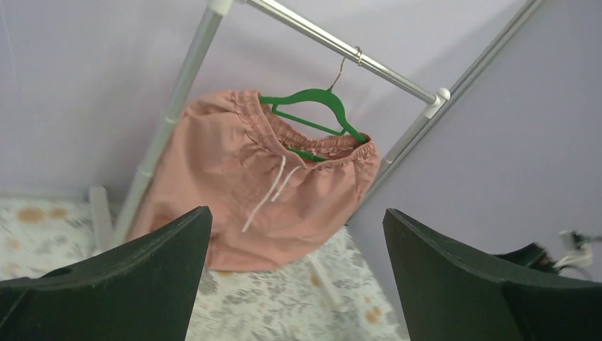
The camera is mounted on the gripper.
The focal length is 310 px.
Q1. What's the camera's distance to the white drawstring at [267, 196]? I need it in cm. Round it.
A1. Roughly 58cm.

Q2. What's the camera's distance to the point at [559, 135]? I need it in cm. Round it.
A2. Roughly 73cm.

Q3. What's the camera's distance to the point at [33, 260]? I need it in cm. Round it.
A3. Roughly 52cm.

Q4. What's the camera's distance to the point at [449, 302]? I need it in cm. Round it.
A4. Roughly 8cm.

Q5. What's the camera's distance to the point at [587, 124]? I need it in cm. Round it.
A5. Roughly 69cm.

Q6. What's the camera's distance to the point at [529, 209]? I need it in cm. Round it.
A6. Roughly 75cm.

